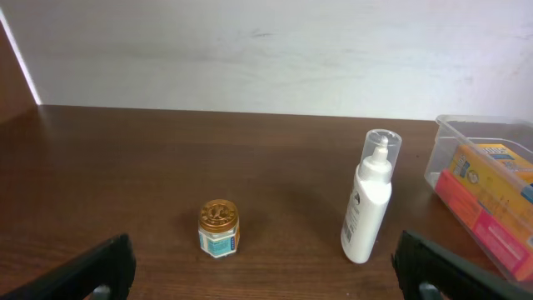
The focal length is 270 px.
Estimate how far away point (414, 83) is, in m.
0.592
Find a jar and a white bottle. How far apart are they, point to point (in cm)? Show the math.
Jar: pixel (219, 232), depth ≈ 26.6 cm
White bottle: pixel (371, 192), depth ≈ 23.8 cm
Gap across the image ≈ 14.5 cm
Depth gap = 26.6 − 23.8 = 2.8 cm
Total distance = √(gap across the image² + depth gap²) = √(14.5² + 2.8²) = 14.8 cm
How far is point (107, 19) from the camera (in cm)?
55.3
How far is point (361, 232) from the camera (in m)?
0.261
